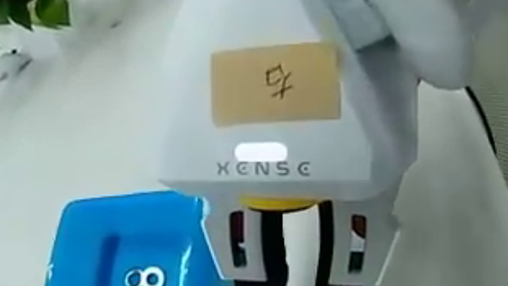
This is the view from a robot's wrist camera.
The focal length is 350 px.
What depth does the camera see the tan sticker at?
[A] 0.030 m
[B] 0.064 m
B
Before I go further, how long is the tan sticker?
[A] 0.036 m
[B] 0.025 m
B
